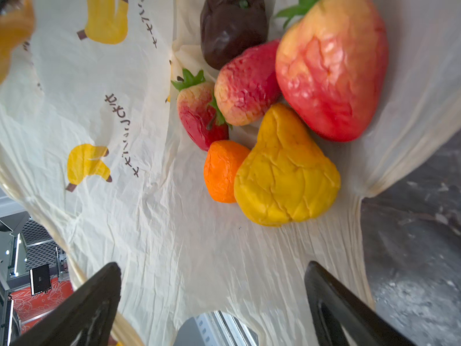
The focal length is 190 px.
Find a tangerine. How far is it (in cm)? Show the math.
Location: (227, 154)
Edge pixels: (215, 200), (231, 141)
Size in the image = √((231 − 215)² + (200 − 141)²) = 61 px
True size ≈ 5.7 cm
Distance = focal length × true size / size in the image = 190 × 5.7 / 61 = 17.8 cm
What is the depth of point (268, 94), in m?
0.150
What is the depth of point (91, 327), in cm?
7.6
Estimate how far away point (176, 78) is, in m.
0.225
